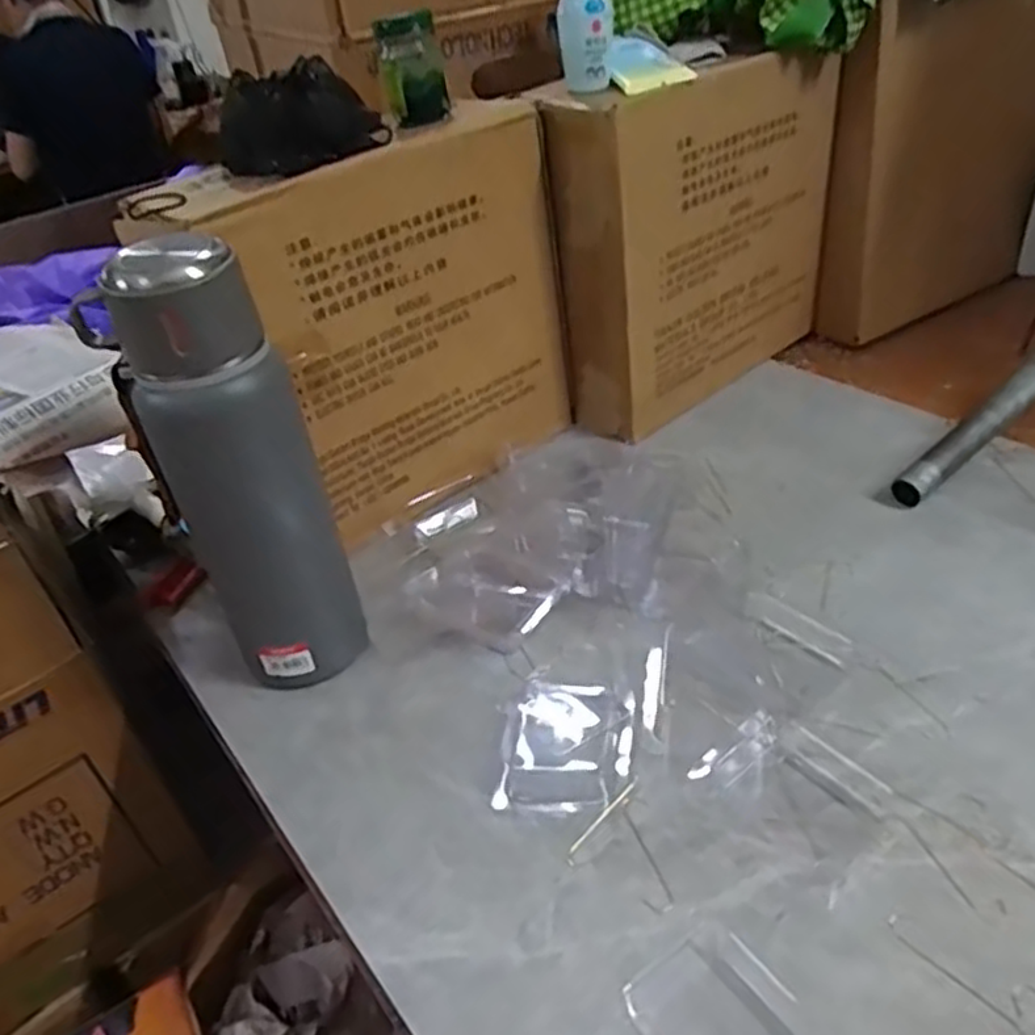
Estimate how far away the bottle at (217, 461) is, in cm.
48.6
